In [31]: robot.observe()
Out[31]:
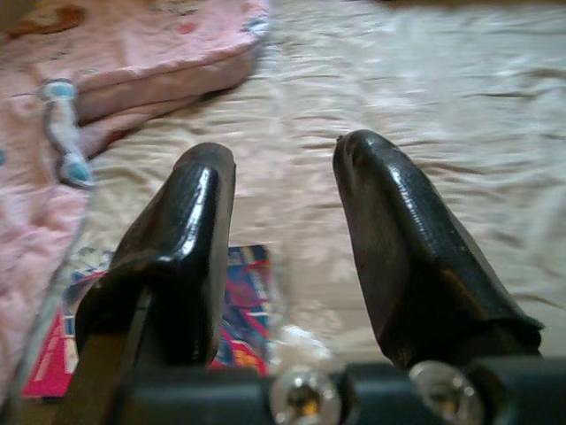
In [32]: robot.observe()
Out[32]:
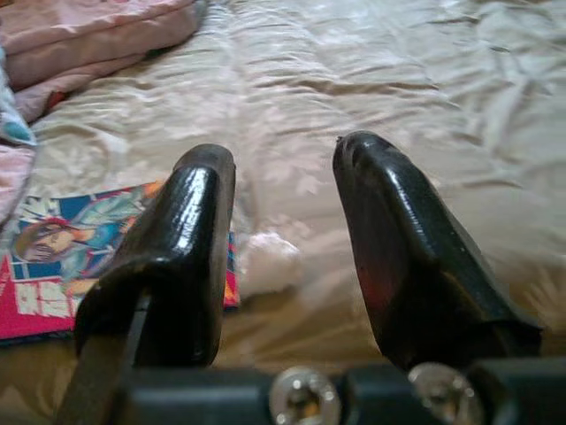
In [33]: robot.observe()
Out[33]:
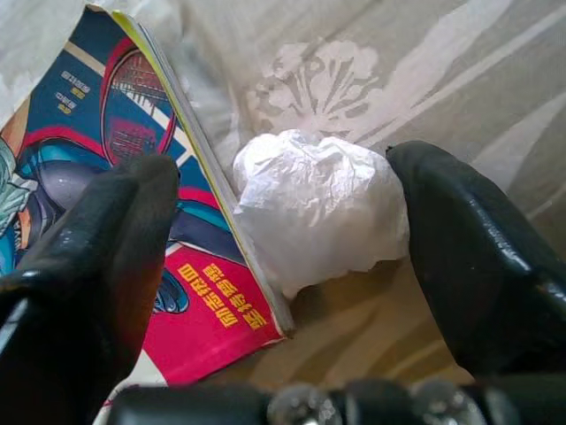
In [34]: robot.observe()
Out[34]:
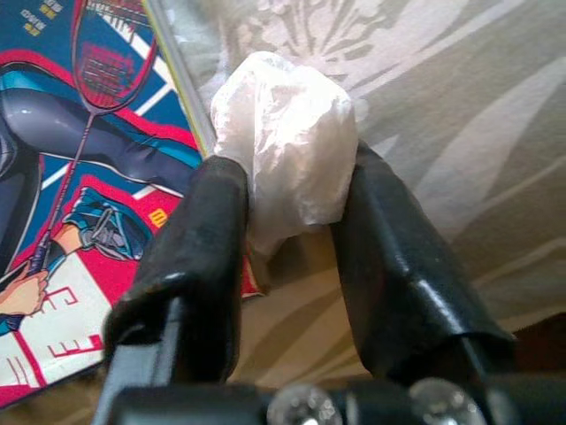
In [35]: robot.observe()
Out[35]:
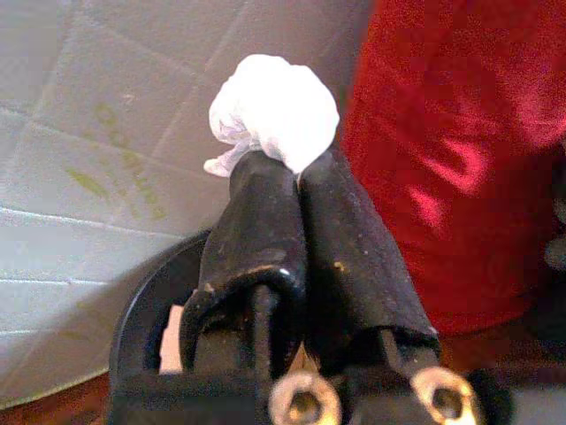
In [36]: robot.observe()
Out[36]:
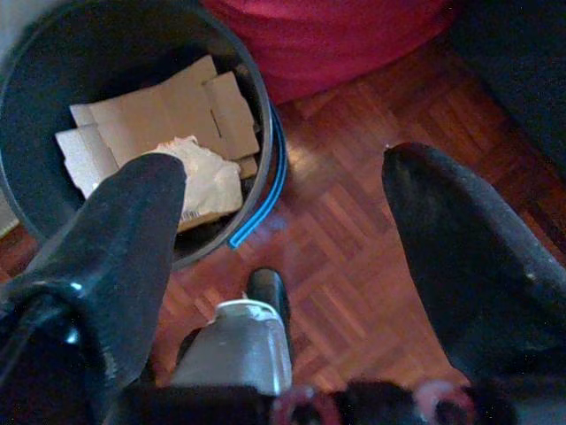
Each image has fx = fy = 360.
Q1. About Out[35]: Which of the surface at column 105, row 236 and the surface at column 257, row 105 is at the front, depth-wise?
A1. The surface at column 257, row 105

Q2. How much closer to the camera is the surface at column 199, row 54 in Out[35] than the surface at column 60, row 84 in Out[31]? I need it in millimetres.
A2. 188 millimeters

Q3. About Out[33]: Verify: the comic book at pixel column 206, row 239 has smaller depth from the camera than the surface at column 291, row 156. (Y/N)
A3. N

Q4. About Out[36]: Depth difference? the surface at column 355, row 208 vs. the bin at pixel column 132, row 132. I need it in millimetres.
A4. 128 millimeters

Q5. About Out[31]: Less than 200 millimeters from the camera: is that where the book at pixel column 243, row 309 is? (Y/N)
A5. N

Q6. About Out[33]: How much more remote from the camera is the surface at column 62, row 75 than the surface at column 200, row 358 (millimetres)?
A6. 31 millimeters

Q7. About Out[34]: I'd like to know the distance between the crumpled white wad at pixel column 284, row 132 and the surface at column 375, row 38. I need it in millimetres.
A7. 41 millimeters

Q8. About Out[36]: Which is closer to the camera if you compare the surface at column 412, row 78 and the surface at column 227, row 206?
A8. The surface at column 227, row 206

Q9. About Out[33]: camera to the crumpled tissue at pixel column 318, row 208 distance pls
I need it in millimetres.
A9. 85 millimeters

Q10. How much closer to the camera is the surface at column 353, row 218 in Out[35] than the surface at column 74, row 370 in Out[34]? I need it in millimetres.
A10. 59 millimeters

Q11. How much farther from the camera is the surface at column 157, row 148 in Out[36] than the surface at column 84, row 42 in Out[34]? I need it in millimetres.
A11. 384 millimeters

